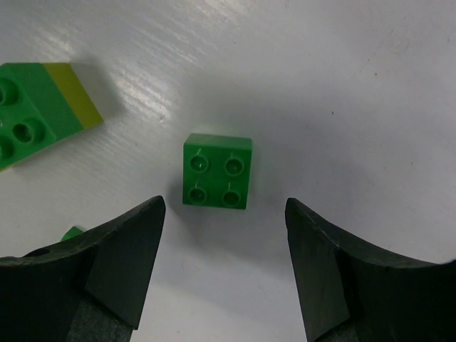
If you extend the line from the small dark green square lego at pixel [217, 171] through the green-on-yellow-green stacked lego at pixel [35, 114] beyond the green-on-yellow-green stacked lego at pixel [35, 114], does it keep heading left or right horizontally?
A. right
B. left

B. left

From the camera's view, which side of the gripper, right or left, is the same side the green-on-yellow-green stacked lego at pixel [35, 114] is on?
A. right
B. left

B. left

